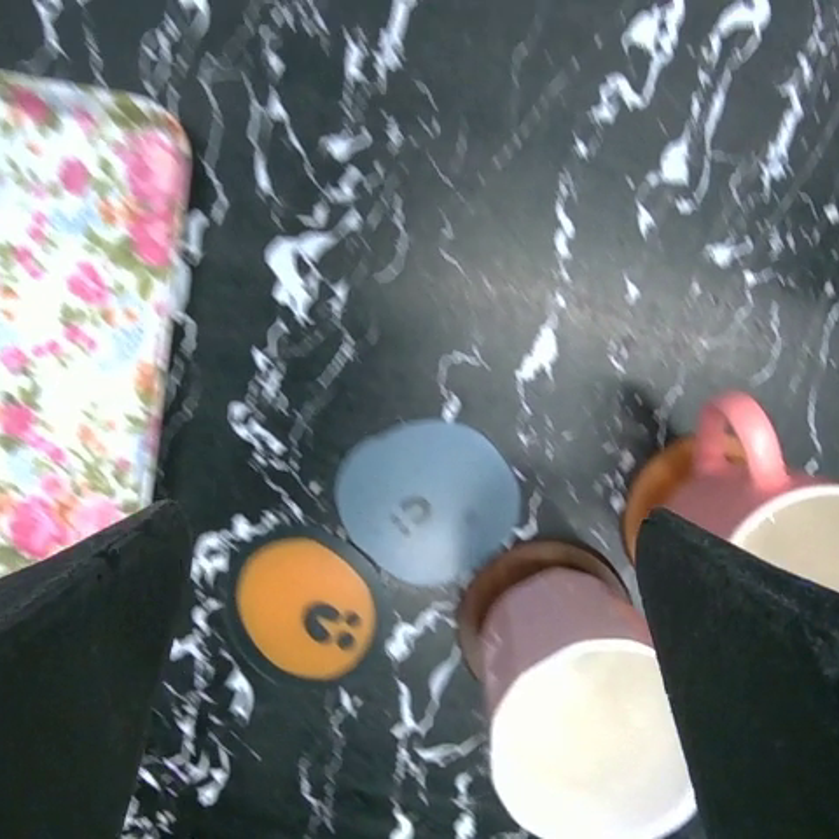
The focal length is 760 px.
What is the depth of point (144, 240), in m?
0.358
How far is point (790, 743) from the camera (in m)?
0.089
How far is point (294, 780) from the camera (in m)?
0.401
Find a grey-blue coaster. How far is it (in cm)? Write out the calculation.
Pixel: (423, 485)
Opposite edges: (349, 535), (508, 467)
Size in pixels = √((508 − 349)² + (535 − 467)²) = 173 px
True size ≈ 8.7 cm
Distance from the camera = focal length × true size / size in pixels = 760 × 8.7 / 173 = 38.2 cm
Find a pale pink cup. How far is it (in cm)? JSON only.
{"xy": [810, 523], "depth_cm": 27.4}
